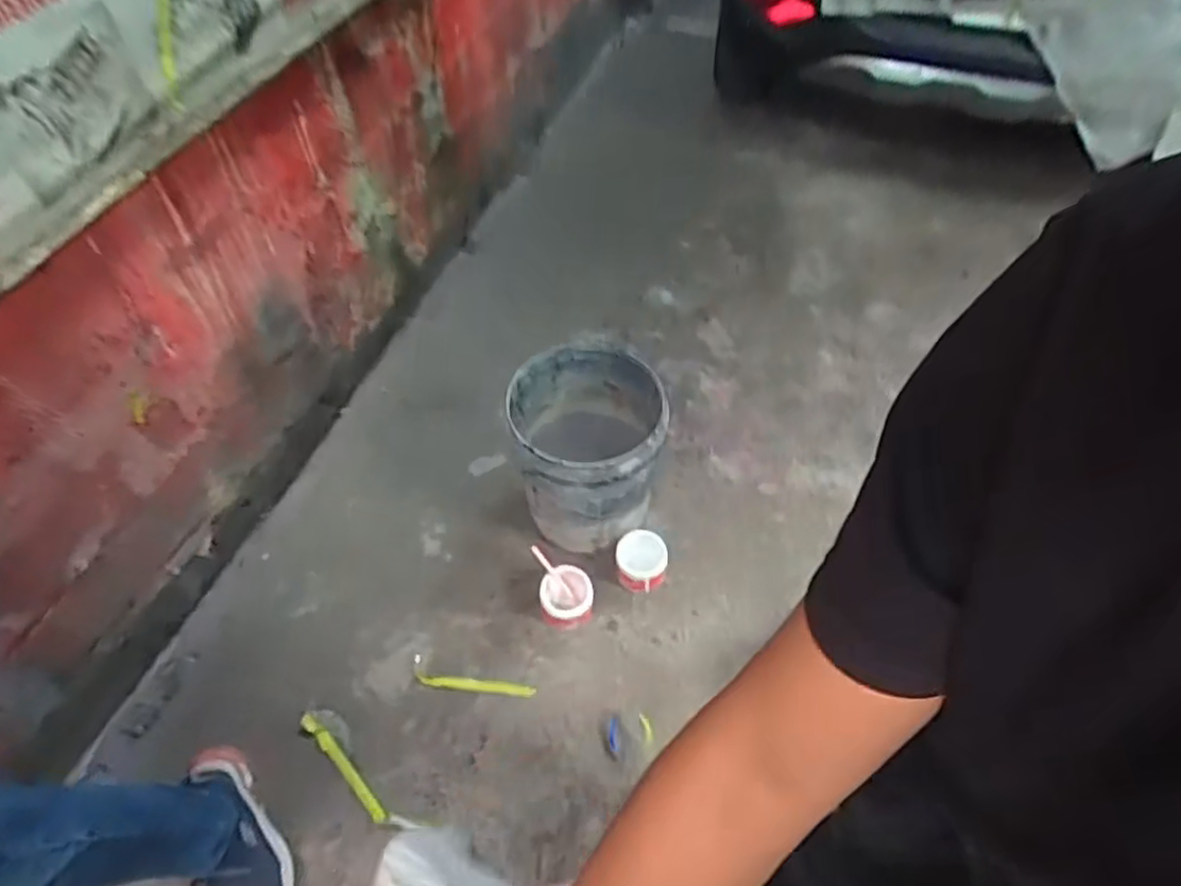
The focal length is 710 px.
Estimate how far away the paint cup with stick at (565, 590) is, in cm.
147.2
